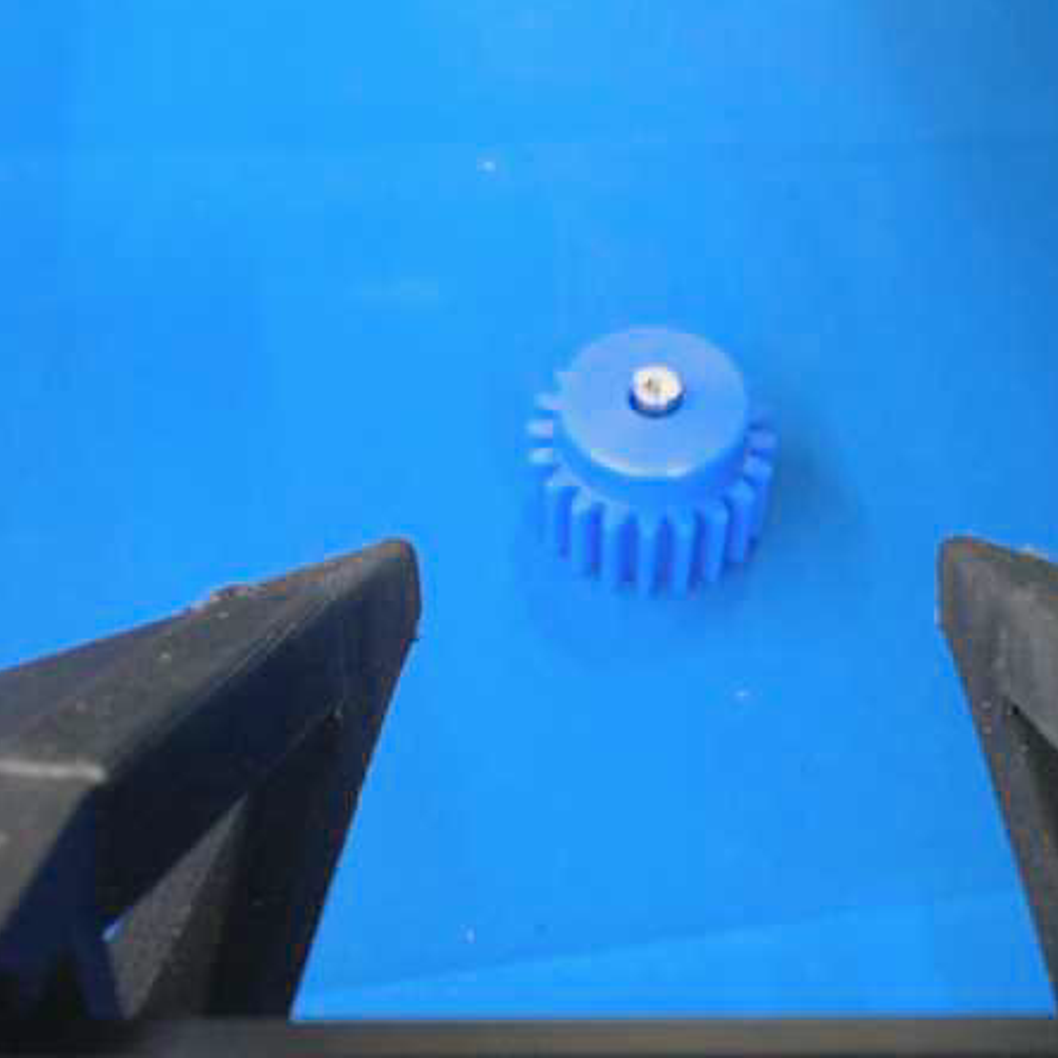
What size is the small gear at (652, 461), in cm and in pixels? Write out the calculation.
Physical size ≈ 6.7 cm
Edges: (652, 330), (652, 589)
Size in the image = 589 - 330 = 259 px
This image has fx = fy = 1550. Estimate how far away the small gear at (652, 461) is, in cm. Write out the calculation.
Depth = focal length · physical size / size in the image = 1550 · 6.7 / 259 = 40.1 cm
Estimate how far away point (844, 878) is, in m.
0.36
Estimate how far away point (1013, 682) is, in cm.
13.4
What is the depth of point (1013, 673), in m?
0.13
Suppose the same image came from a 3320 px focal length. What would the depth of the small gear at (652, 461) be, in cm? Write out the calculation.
Depth = focal length · physical size / size in the image = 3320 · 6.7 / 259 = 85.9 cm
